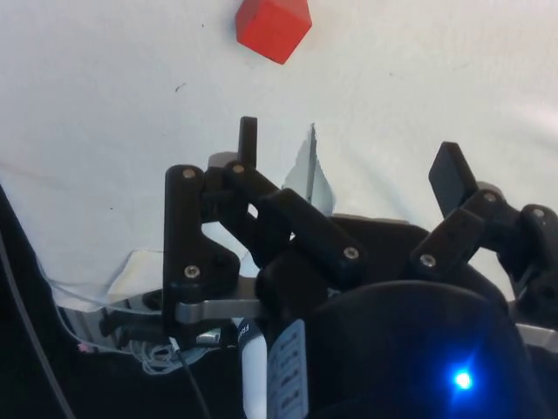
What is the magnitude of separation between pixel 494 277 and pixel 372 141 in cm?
38.2

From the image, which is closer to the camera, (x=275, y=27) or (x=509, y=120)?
(x=275, y=27)

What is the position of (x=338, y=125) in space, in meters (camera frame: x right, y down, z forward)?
(0.067, -0.108, 0.612)

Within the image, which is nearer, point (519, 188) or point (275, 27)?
point (275, 27)

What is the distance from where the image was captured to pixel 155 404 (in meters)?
1.121

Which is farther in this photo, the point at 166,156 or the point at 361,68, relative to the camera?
the point at 166,156

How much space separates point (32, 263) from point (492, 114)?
66.5cm

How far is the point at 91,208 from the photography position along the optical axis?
691 millimetres

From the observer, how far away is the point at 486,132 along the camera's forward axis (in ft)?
2.084

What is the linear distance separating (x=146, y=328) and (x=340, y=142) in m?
0.465

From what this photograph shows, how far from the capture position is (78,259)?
76.5 cm

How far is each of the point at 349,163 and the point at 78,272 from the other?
1.418 ft

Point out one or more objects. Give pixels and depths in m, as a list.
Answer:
- red cube [273,26]: 0.462 m

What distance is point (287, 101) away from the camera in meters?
0.584

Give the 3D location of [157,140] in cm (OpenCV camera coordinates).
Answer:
(-14.2, -9.0, 61.4)

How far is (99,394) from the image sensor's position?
1086 millimetres

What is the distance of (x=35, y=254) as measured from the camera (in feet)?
2.513

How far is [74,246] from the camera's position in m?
0.744
